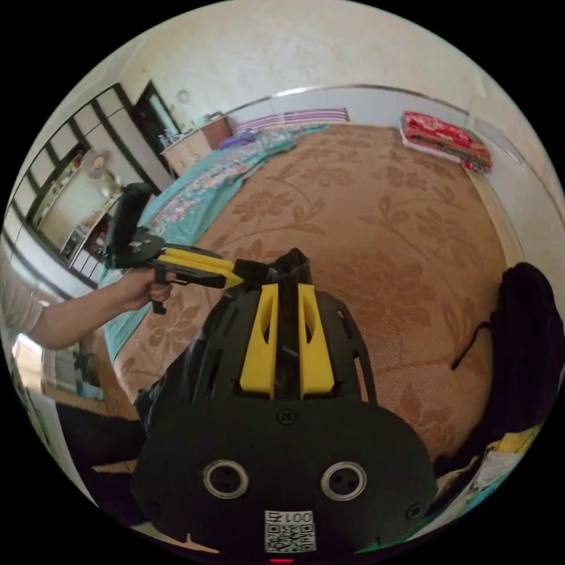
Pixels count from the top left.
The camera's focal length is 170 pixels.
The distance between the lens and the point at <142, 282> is 6.3 inches.
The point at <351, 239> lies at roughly 11.1 inches from the camera.
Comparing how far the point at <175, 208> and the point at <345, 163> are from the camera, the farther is the point at <175, 208>.
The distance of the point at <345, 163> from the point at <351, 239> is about 13.9 inches.
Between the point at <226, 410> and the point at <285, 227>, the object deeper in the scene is the point at <285, 227>.
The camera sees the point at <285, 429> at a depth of 1.6 inches.
